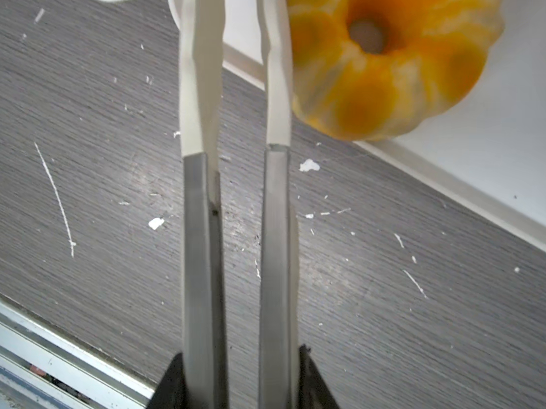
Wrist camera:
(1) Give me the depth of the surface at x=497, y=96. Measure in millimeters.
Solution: 169
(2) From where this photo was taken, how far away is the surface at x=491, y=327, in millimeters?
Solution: 207
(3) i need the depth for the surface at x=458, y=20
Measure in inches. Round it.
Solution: 5
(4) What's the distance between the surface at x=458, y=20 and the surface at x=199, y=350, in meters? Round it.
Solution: 0.14
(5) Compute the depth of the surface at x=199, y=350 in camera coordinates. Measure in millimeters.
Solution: 85
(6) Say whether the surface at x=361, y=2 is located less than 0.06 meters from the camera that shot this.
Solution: Nope.
